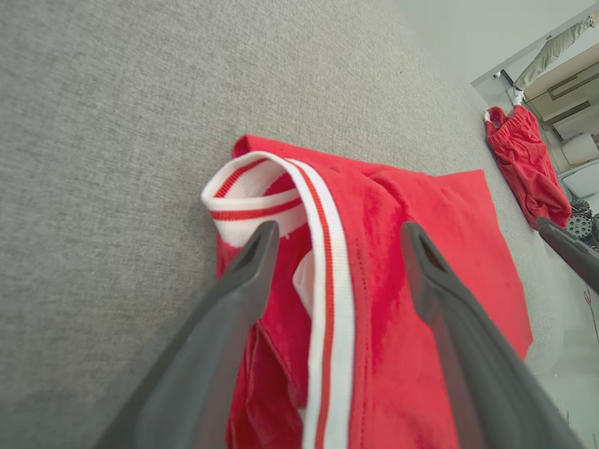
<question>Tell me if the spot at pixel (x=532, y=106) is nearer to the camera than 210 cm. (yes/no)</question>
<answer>no</answer>
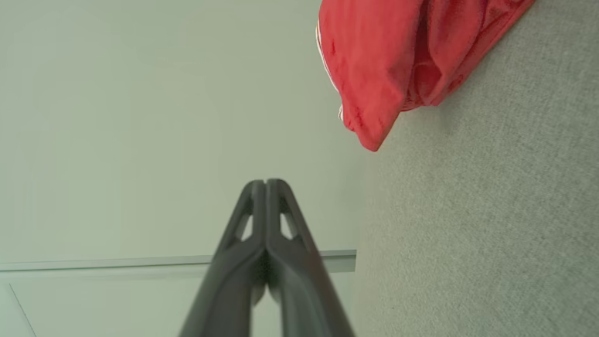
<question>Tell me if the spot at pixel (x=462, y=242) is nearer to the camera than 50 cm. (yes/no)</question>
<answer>yes</answer>
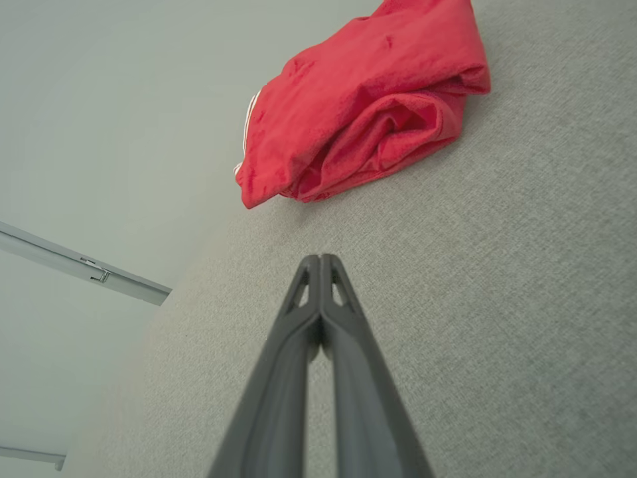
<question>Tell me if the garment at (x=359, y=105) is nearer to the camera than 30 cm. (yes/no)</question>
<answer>yes</answer>
